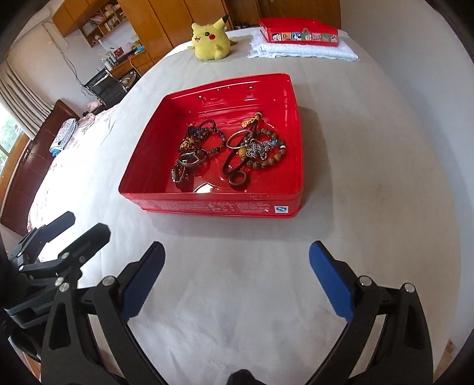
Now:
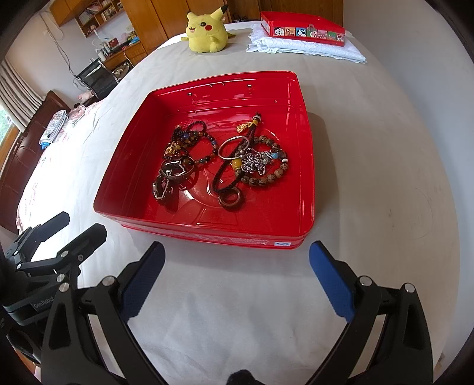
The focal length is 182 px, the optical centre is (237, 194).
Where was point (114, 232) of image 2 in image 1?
[134, 215]
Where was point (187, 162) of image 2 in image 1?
[200, 153]
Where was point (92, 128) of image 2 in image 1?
[108, 131]
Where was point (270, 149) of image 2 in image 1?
[270, 138]
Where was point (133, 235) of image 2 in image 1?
[152, 217]
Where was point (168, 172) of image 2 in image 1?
[184, 161]
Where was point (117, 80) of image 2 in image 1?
[125, 88]
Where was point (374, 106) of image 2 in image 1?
[364, 99]
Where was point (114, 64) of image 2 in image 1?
[121, 73]
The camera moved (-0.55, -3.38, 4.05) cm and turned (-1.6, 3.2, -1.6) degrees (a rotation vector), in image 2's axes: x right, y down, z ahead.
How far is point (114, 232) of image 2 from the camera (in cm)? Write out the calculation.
Match in image 1: (134, 215)
Lens distortion: too large to triangulate
Depth ≈ 23.4 cm
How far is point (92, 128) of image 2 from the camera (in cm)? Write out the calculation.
Match in image 1: (108, 131)
Lens distortion: too large to triangulate
Depth ≈ 40.1 cm
